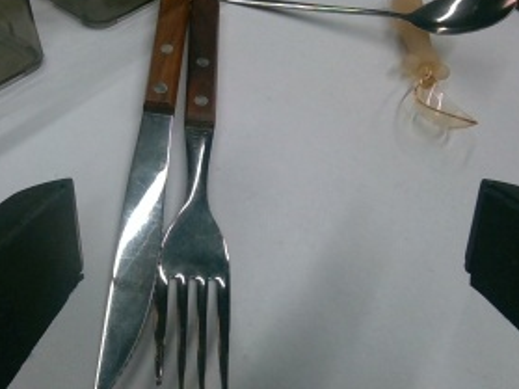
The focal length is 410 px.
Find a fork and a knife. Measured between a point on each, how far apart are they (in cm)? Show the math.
Fork: at (194, 265), depth ≈ 13.6 cm
Knife: at (127, 306), depth ≈ 12.5 cm
Gap in the image plane ≈ 2.2 cm
Depth gap = 13.6 − 12.5 = 1.1 cm
Straight-line distance = √(gap in the image plane² + depth gap²) = √(2.2² + 1.1²) = 2.5 cm
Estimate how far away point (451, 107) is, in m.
0.212
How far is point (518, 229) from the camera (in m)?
0.075
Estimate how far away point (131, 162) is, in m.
0.162
